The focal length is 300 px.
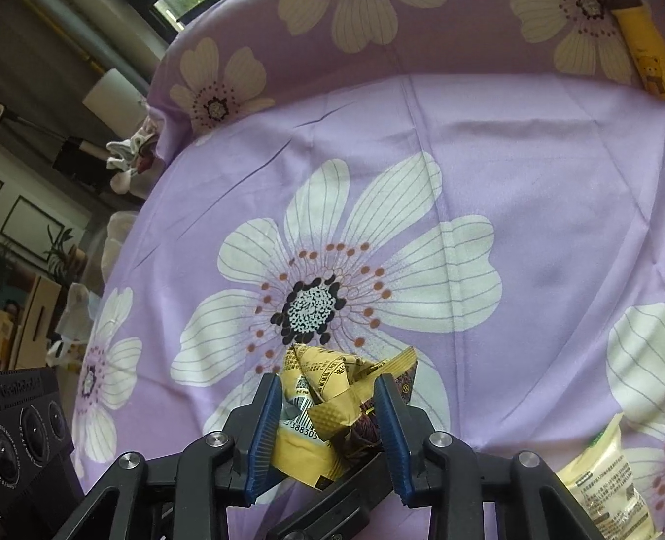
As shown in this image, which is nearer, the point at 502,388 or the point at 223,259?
the point at 502,388

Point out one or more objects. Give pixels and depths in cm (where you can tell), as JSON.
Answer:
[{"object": "crumpled gold snack packet", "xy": [330, 411], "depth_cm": 9.2}, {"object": "pale snack bag", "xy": [611, 490]}, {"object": "purple flowered cloth", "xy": [552, 175], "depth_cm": 17.0}]

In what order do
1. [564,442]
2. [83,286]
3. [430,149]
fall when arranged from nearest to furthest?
[564,442]
[430,149]
[83,286]

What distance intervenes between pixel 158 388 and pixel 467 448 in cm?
25.3

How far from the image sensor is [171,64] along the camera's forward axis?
0.41m

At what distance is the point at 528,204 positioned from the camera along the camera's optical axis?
0.17 metres

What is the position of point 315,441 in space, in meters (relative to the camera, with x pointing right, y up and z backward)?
(-0.006, -0.061, -0.097)

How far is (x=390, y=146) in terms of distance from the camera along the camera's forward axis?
0.24 meters

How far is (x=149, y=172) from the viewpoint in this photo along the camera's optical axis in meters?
0.51

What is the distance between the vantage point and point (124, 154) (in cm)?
49.4

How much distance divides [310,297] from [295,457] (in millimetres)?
123

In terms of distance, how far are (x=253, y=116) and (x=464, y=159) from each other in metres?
0.30

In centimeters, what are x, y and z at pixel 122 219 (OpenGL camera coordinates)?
(-42.5, 11.7, -50.7)

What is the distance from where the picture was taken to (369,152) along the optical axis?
9.81 inches

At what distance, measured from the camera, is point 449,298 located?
16.6 cm

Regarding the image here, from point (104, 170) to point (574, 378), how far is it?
144.9 centimetres

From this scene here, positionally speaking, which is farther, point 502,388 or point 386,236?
point 386,236

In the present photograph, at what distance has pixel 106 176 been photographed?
38.30 inches
